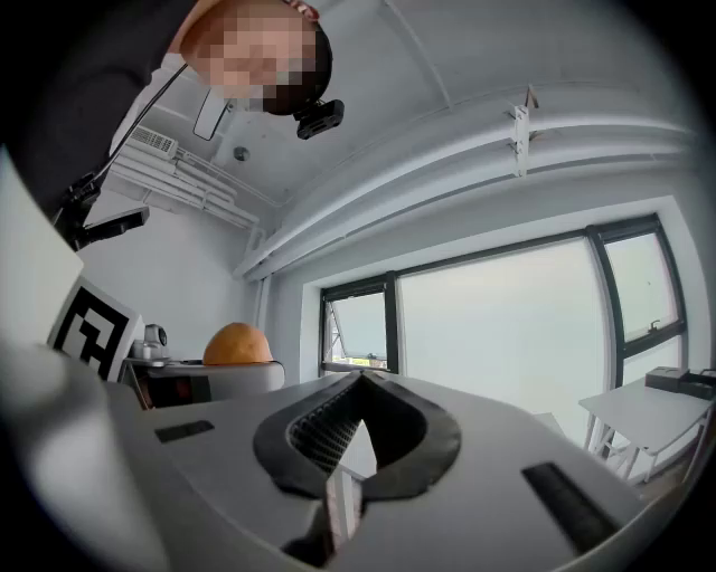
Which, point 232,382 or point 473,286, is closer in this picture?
point 232,382

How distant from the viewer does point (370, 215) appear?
1026mm

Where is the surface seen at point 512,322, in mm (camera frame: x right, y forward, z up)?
(1032, 900, -251)

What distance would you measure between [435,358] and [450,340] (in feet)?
0.582

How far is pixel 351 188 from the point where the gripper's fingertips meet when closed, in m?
0.936

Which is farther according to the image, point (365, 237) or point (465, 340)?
point (365, 237)

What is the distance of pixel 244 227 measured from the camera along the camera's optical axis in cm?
208.5

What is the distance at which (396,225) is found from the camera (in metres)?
1.206

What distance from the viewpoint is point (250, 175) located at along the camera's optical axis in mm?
1829

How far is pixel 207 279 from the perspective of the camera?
177.9 cm

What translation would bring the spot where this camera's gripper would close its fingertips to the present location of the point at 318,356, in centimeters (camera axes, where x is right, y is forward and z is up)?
(-44.9, 162.0, -72.7)

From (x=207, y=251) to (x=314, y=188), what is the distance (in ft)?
5.548

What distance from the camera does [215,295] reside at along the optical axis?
6.025 feet

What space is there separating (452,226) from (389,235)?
455 millimetres

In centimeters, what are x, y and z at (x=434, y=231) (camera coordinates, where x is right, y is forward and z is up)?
(48.8, 103.0, 35.2)

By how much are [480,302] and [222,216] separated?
302.4 cm

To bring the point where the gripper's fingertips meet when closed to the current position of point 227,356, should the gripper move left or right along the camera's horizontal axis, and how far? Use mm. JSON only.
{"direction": "left", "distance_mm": 109}

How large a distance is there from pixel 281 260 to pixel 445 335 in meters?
1.629

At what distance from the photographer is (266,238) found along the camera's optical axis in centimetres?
224.2

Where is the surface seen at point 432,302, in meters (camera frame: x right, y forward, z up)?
(0.574, 1.282, -0.135)

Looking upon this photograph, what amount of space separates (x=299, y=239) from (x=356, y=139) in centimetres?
130.8

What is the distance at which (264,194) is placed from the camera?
7.177ft

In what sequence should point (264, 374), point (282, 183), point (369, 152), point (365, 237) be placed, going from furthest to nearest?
point (282, 183) → point (369, 152) → point (365, 237) → point (264, 374)

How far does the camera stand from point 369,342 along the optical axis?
5.764 ft

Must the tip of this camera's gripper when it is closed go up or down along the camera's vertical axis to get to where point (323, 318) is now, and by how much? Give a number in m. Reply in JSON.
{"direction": "down", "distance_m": 0.328}

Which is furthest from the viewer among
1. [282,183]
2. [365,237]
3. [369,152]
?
[282,183]

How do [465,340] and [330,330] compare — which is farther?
[330,330]
